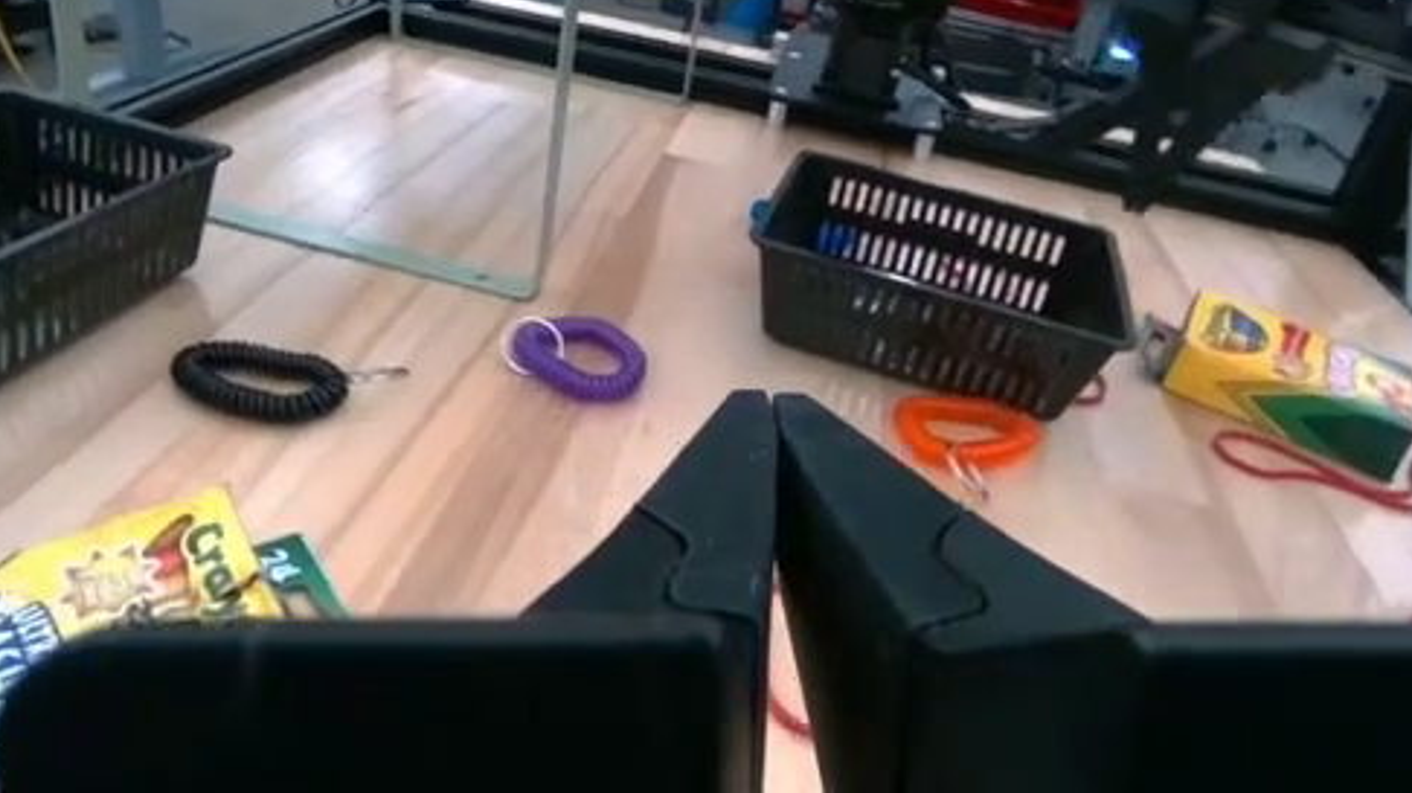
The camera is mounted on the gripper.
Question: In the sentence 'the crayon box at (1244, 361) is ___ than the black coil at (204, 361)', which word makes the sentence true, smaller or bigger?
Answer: bigger

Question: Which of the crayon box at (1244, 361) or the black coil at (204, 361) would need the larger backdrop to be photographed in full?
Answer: the crayon box

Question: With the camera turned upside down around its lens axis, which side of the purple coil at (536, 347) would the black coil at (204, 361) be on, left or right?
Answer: right

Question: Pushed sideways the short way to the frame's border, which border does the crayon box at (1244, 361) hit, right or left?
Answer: right

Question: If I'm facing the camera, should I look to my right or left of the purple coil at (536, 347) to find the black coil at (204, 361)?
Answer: right

